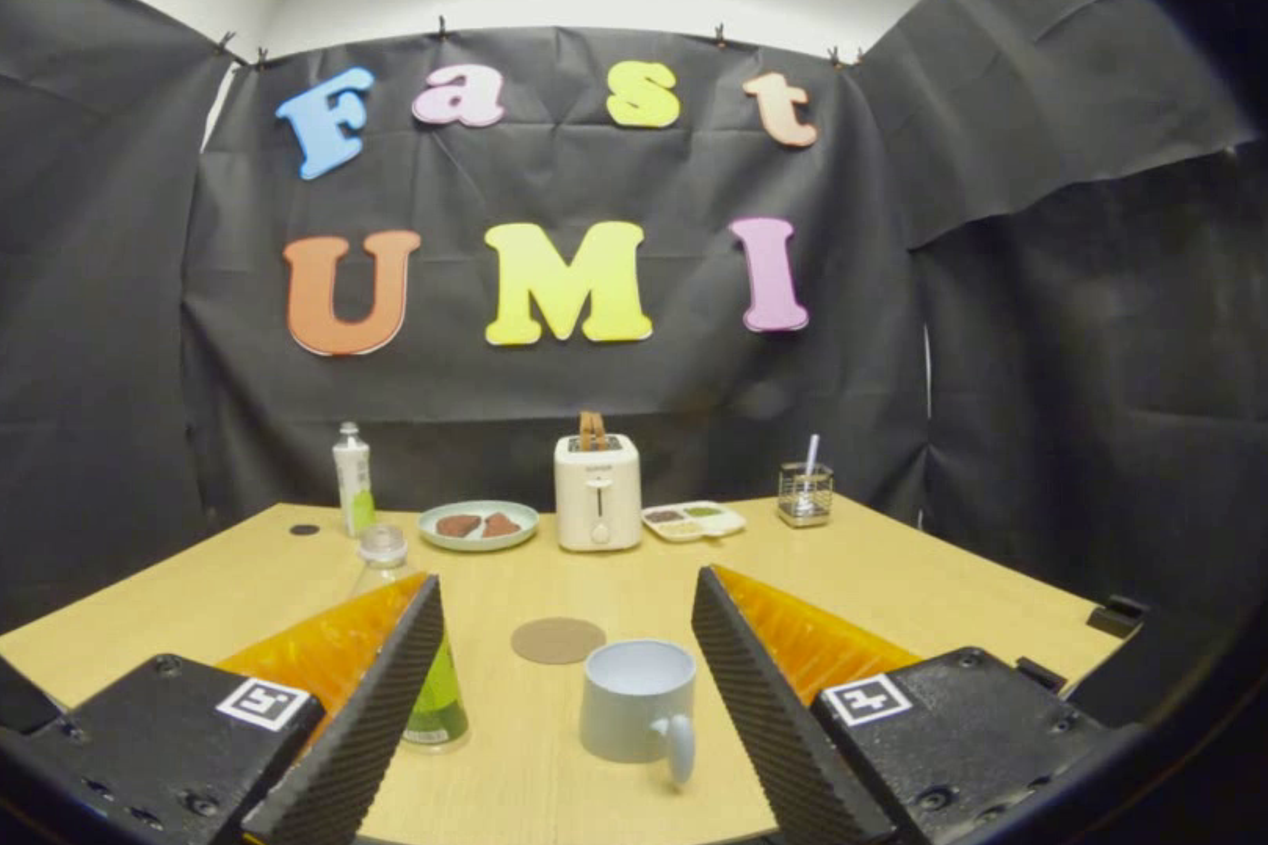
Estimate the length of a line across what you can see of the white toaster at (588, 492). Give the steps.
Actual span ≈ 12.3 cm
Edge pixels: (556, 494), (640, 490)
Apparent span = √((640 - 556)² + (494 - 490)²) = 84 px
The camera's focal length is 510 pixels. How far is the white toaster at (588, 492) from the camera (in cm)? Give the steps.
Distance from the camera = focal length · actual span / apparent span = 510 · 12.3 / 84 = 74.7 cm
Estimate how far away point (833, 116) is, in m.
1.090
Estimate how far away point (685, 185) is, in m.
1.076
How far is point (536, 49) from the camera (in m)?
1.068
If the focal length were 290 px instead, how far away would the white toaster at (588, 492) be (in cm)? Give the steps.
Distance from the camera = focal length · actual span / apparent span = 290 · 12.3 / 84 = 42.5 cm
